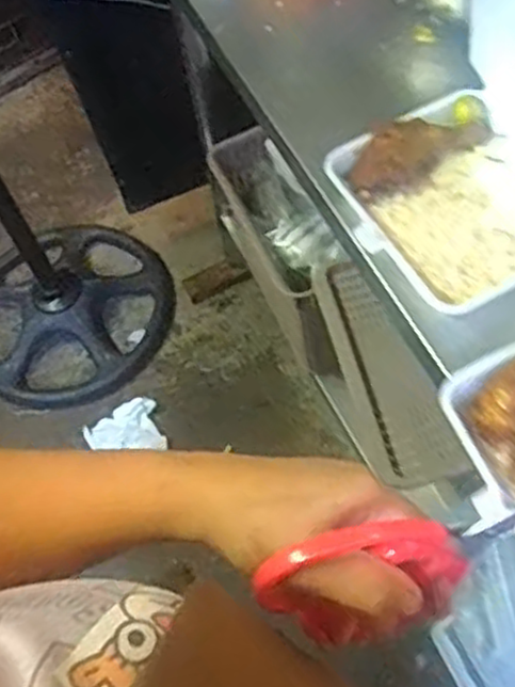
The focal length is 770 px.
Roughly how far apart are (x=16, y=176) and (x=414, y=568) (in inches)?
65.31

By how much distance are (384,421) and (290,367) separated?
562 mm

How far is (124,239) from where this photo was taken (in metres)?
1.571

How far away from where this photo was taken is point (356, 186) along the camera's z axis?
0.614m

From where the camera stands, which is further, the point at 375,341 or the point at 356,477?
the point at 375,341

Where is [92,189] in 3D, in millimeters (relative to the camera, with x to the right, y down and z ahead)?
(-360, -339, 1679)

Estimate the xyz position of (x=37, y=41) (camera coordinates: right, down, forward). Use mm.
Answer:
(-504, -696, 1746)

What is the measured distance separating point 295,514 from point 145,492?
71 millimetres

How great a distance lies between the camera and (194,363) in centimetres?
146.7

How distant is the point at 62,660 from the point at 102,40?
4.288 feet

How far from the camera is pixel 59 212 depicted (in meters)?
1.678

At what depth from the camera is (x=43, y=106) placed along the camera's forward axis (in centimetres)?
181.4

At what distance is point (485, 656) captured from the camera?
0.786m

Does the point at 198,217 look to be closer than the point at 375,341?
No

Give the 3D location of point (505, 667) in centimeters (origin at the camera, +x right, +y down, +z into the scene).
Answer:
(25.0, 32.3, 78.9)

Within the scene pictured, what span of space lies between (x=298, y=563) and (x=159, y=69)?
3.961 feet

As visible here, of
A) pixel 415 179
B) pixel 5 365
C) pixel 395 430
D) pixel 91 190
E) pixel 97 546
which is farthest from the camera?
pixel 91 190

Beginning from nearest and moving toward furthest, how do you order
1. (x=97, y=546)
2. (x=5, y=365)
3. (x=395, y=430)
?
(x=97, y=546) → (x=395, y=430) → (x=5, y=365)

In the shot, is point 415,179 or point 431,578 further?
point 415,179

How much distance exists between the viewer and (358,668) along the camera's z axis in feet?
3.883

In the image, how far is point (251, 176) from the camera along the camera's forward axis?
1202 mm

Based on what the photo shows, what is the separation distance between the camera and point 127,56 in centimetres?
137.9

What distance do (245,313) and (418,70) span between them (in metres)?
0.801
